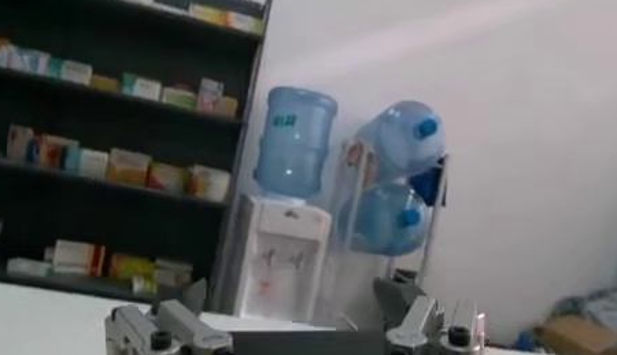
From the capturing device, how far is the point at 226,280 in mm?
1682

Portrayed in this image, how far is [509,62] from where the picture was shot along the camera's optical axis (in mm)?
2161

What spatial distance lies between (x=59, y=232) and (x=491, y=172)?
75.05 inches

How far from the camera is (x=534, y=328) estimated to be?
233.1cm

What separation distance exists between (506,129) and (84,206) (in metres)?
1.891

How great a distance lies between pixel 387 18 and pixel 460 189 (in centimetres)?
84.2

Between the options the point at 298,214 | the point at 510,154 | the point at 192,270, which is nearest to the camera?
the point at 298,214

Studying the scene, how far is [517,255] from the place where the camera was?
2280 millimetres

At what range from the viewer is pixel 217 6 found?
5.808ft

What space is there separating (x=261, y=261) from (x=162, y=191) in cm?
42.5

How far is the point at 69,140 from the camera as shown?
5.448 ft

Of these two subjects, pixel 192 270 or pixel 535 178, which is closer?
pixel 192 270

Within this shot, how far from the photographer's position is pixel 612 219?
7.899 feet

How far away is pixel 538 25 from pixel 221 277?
5.985ft

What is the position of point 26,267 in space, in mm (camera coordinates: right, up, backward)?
(-982, -314, -1484)

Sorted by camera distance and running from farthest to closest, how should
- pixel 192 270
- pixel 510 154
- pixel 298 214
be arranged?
pixel 510 154 > pixel 192 270 > pixel 298 214

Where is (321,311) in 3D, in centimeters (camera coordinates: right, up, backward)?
(5.3, -60.2, -203.1)

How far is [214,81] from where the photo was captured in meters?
1.689

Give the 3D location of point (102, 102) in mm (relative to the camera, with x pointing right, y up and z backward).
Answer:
(-810, 295, -1710)

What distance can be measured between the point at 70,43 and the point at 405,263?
169.3cm

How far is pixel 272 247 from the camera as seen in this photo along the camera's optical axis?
5.144 ft

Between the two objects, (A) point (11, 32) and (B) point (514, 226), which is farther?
(B) point (514, 226)

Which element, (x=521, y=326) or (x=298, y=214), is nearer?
(x=298, y=214)
